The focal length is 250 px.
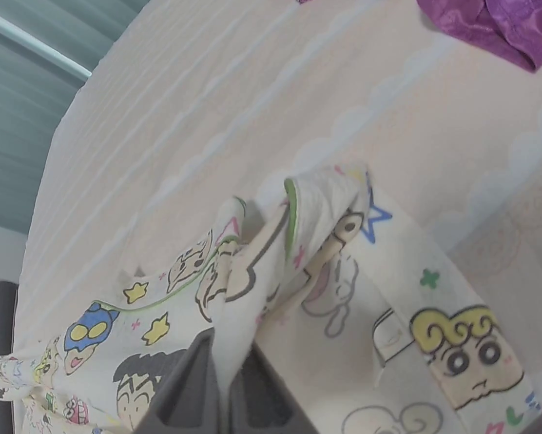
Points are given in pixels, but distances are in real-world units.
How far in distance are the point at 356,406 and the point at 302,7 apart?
0.297 m

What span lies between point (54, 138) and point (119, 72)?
0.727 meters

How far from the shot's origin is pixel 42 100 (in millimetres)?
1035

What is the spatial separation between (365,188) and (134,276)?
195mm

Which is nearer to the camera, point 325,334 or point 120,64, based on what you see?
point 325,334

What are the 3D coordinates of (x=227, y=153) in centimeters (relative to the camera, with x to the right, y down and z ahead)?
(-3.3, -4.9, 18.7)

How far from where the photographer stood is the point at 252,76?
0.203 metres

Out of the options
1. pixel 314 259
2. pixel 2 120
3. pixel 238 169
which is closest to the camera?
pixel 314 259

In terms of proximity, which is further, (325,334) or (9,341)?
(9,341)

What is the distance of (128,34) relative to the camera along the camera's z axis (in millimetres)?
671

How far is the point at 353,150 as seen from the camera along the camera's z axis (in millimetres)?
136

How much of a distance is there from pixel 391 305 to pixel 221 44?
0.986 ft

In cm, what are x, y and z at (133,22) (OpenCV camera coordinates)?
(-51.5, -78.5, 73.5)

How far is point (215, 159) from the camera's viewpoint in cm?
19.3

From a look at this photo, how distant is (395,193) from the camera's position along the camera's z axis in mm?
118

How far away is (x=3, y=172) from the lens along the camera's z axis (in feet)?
3.856

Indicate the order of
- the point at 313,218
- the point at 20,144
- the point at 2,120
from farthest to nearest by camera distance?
the point at 20,144 > the point at 2,120 > the point at 313,218

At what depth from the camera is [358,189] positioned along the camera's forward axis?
0.383ft

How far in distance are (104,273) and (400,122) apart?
0.294 metres

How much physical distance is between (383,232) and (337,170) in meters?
0.037

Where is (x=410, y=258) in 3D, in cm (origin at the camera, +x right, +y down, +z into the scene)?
(6.2, 1.8, 10.7)

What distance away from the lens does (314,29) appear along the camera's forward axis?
0.181 m

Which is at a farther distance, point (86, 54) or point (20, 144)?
point (20, 144)
